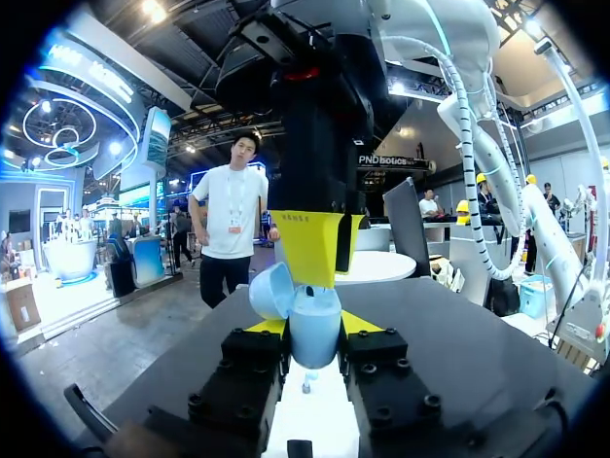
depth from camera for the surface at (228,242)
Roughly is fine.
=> about 120 centimeters
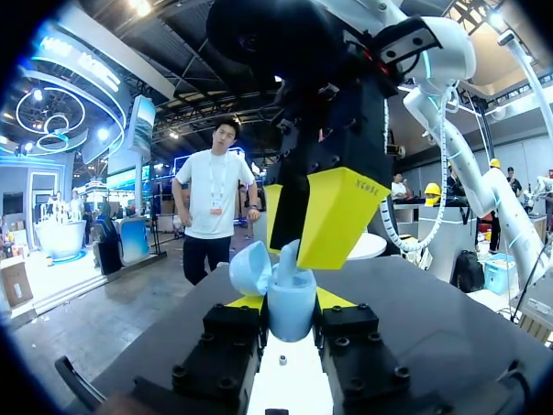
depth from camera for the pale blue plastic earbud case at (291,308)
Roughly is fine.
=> about 8 centimeters
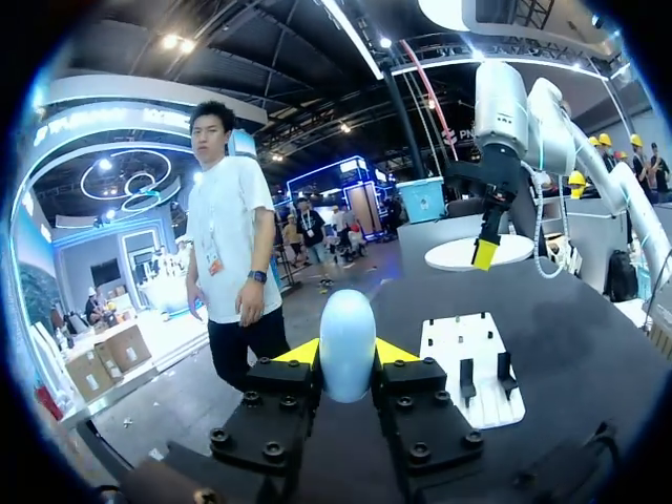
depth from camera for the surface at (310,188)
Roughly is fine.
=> about 629 centimeters
